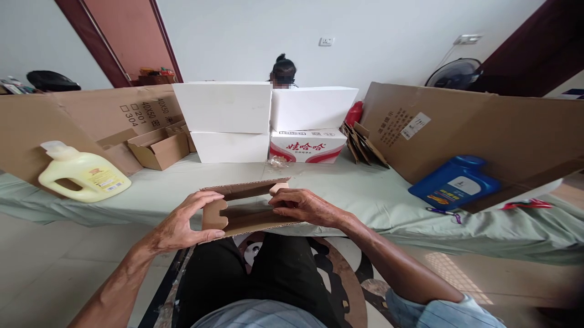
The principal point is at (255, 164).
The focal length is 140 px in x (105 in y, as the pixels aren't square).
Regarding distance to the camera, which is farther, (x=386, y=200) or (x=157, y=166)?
(x=157, y=166)

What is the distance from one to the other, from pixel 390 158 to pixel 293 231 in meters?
0.708

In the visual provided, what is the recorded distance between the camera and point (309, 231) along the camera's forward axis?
0.480m

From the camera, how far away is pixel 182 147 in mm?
784

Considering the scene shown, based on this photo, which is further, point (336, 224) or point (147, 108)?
point (147, 108)

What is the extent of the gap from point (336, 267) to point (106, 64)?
2985 mm

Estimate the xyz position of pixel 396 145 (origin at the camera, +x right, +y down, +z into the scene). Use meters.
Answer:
(0.691, -0.123, 0.705)

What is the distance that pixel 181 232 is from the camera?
0.238 meters

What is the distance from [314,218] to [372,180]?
570 mm

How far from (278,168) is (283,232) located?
35.1cm

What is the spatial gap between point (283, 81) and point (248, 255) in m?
1.568

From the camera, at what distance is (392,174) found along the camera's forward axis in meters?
0.676

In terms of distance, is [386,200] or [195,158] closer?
[386,200]

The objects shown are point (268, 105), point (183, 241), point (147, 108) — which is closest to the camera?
point (183, 241)

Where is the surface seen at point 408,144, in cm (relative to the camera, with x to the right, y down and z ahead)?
(67.2, -11.8, 63.3)

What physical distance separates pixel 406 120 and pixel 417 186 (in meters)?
0.382

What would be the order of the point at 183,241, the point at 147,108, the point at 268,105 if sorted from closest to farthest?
the point at 183,241 → the point at 268,105 → the point at 147,108

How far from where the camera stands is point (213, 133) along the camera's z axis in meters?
0.637

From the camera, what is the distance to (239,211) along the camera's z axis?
47.3 centimetres

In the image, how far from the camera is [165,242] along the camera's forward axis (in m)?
0.226

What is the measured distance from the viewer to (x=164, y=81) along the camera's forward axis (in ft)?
13.472

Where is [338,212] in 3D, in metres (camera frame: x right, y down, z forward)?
(0.150, 0.113, 0.259)

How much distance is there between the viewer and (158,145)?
610mm
